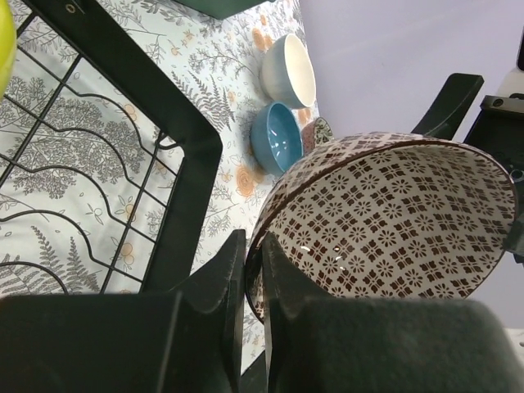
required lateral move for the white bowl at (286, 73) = right
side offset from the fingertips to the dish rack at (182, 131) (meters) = 0.07 left
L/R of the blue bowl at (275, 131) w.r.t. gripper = right
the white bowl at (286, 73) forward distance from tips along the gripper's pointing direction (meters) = 0.37
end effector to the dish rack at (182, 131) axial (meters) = 0.17
